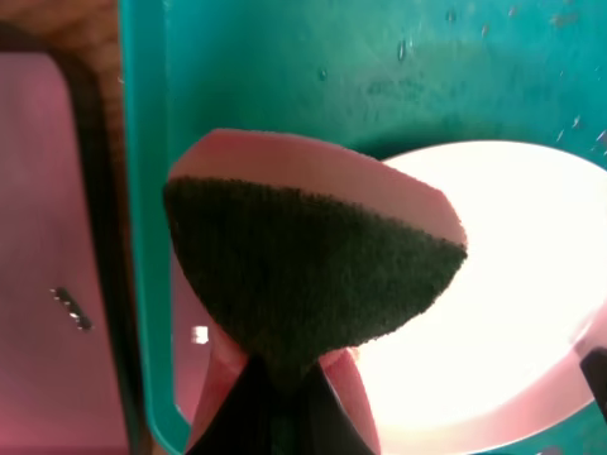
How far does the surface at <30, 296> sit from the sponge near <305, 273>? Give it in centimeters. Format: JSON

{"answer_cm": 20.4}

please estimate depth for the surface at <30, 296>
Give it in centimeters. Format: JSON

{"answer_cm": 21.4}

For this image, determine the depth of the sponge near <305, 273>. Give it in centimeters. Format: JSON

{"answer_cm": 7.7}

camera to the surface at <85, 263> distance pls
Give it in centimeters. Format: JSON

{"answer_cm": 20.9}

